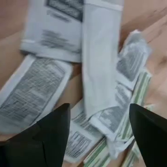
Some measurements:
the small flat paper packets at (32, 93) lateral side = left
